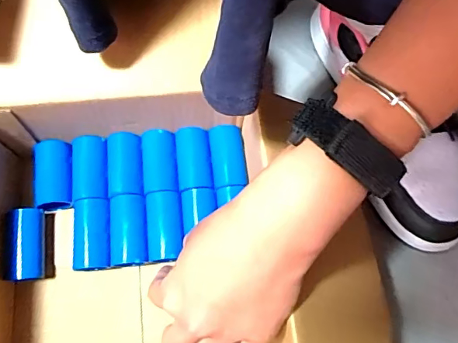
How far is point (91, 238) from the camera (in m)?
0.355
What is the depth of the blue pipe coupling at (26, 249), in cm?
36.3
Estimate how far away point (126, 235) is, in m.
0.359
